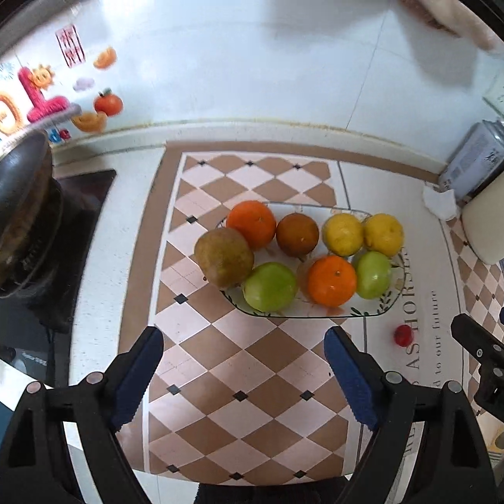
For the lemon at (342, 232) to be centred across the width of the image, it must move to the left.
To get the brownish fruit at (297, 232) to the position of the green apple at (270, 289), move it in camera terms 0.037 metres to the left, 0.065 metres down and 0.026 metres back.
